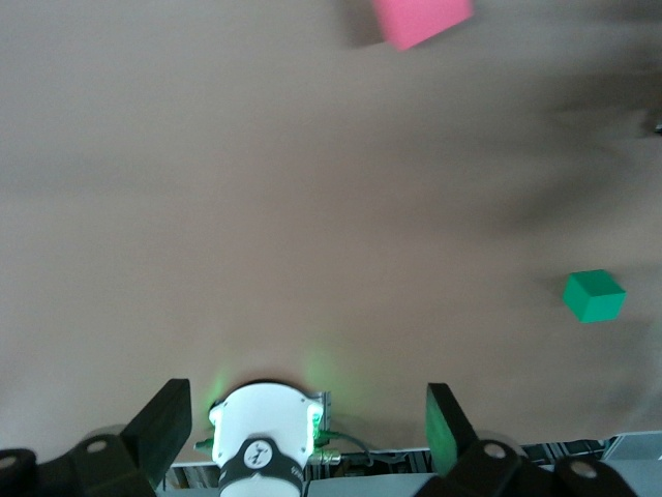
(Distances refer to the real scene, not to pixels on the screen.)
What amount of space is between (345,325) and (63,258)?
1.215 feet

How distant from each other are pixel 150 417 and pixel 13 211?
446 millimetres

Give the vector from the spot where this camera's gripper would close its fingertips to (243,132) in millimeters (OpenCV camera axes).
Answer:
(-82, -186, 244)

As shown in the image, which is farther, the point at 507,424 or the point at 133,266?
the point at 507,424

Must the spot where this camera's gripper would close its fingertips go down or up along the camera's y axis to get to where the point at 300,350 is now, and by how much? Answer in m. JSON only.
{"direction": "down", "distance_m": 0.084}

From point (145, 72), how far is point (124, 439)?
1.171 ft

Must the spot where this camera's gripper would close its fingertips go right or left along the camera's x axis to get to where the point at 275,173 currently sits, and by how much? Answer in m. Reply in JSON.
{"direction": "left", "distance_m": 0.053}

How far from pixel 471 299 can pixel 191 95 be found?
1.438ft

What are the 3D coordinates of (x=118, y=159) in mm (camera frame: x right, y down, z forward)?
(-225, -97, 414)

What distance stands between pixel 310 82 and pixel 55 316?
1.478ft

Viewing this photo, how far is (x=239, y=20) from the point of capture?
0.35 metres

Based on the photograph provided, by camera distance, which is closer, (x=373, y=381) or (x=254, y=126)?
(x=254, y=126)

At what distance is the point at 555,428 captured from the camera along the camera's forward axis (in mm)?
793

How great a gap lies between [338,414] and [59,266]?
19.23 inches

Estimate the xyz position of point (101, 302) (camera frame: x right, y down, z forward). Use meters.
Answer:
(-0.304, 0.065, 0.520)

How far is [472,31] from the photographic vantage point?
1.219ft

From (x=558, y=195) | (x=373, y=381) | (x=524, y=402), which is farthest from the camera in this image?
(x=524, y=402)

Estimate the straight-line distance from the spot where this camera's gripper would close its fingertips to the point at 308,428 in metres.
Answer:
0.53

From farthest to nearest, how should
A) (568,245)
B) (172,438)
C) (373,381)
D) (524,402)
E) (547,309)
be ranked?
(524,402) > (373,381) > (547,309) > (568,245) > (172,438)

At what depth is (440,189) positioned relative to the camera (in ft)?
1.52

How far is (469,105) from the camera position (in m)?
0.41

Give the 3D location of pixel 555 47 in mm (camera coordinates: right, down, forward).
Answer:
(215, -200, 385)

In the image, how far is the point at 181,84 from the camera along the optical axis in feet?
1.24

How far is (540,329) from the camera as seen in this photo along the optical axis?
0.62 metres

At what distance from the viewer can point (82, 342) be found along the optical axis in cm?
55.7

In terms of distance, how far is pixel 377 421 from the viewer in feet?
2.39
